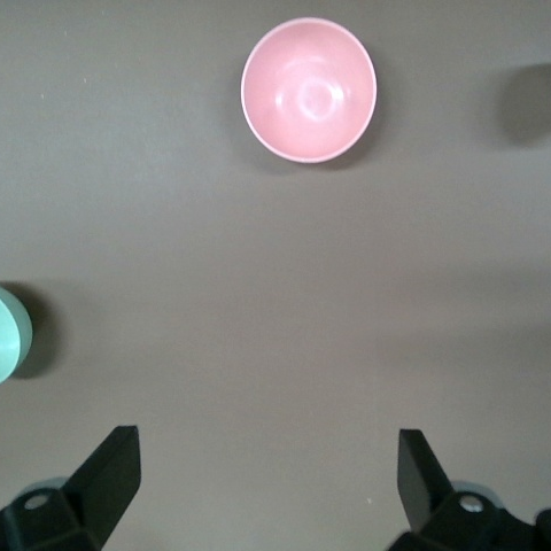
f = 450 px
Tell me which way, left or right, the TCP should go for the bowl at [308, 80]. Looks like right.
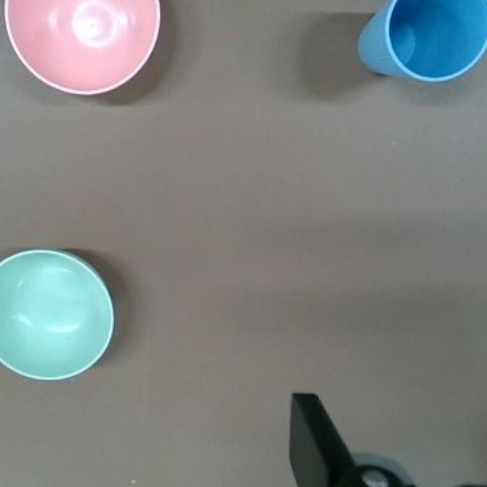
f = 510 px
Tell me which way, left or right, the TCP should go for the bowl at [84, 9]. Looks like left.
